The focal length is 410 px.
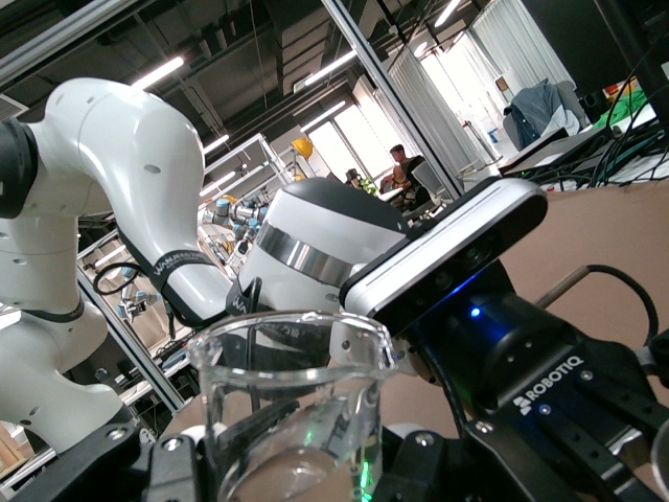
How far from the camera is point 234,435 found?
93 mm

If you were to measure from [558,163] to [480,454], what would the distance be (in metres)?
1.10

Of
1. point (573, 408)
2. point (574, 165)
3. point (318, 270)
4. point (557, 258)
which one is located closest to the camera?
point (573, 408)

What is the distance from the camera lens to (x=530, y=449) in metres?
0.09

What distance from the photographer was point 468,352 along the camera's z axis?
0.16 m

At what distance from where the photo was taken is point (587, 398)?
5.56 inches

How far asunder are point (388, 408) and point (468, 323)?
1.403 feet

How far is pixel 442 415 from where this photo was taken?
46.6 centimetres

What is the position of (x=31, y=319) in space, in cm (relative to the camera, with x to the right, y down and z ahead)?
(-45.7, 10.0, 60.0)

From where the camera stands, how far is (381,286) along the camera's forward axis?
0.15 m

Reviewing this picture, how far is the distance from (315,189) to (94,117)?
0.28 metres

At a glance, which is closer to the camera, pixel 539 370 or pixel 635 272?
pixel 539 370

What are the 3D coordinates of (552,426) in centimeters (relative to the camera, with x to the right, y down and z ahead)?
(7.3, 5.9, 13.6)

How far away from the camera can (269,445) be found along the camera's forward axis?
92mm

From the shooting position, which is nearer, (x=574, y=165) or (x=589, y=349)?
(x=589, y=349)

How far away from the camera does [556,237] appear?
71.4 cm

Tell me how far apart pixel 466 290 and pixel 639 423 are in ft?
0.23

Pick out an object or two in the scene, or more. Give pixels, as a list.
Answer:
- beaker (296, 391)
